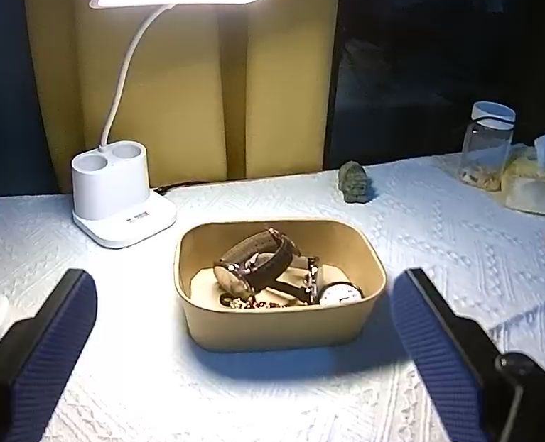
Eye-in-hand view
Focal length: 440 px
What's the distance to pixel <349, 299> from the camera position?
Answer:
36.9cm from the camera.
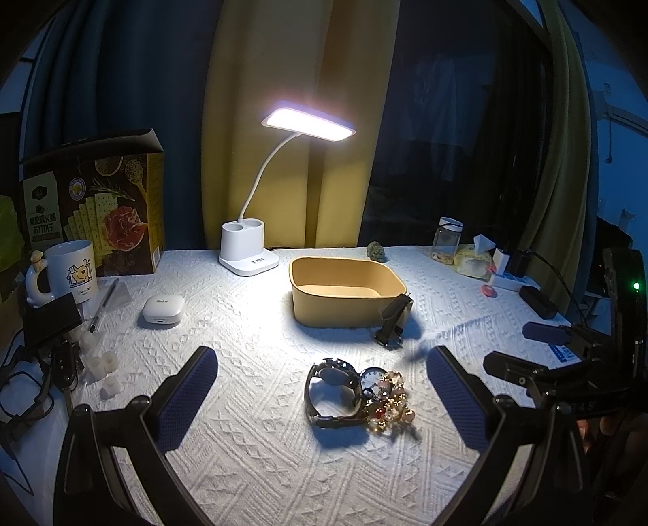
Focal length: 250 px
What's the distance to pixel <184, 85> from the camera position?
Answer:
34.0cm from the camera.
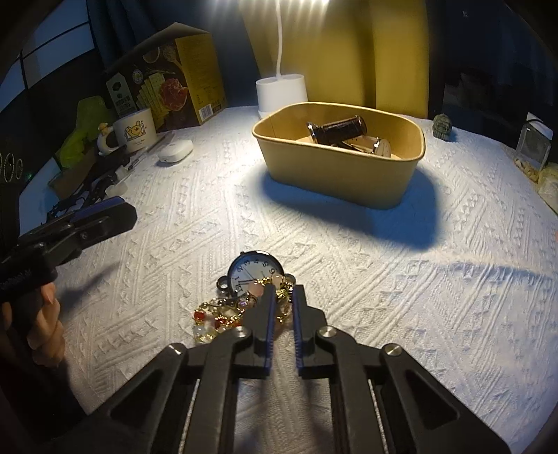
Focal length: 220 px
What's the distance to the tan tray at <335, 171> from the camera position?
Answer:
16.7cm from the camera.
